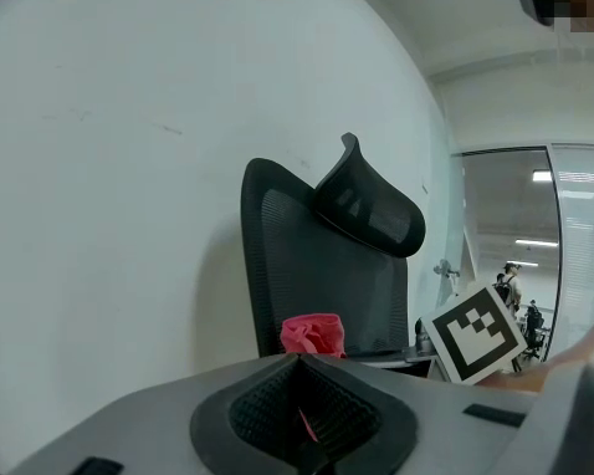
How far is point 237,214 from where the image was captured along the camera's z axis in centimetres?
32.5

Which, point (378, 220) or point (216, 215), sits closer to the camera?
point (216, 215)

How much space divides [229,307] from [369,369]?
11.20 inches

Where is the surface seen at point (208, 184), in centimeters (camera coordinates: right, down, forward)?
(-14.7, -9.1, 29.6)

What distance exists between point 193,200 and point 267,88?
0.301 metres

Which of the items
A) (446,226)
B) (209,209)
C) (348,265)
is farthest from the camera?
(446,226)

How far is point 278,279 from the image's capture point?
24.1 centimetres

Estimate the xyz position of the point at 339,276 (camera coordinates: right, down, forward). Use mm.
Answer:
(75, 67, 316)

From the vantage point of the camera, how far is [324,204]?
0.272 m

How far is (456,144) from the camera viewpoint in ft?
4.853

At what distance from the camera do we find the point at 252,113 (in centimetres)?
34.6

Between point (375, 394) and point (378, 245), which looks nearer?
point (375, 394)

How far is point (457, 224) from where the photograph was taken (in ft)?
4.286

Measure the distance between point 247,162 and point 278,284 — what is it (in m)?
0.236

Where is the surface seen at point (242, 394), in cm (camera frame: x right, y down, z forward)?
(-2.1, 6.1, 5.7)

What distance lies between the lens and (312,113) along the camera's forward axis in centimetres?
43.9

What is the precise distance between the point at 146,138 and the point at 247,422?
0.368 m

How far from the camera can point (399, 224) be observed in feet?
1.353

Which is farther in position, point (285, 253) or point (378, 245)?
point (378, 245)

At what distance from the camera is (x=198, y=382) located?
6.2 centimetres

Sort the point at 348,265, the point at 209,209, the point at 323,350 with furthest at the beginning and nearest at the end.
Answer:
the point at 348,265
the point at 209,209
the point at 323,350

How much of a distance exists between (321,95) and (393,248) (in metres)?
0.447

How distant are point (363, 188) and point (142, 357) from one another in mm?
482
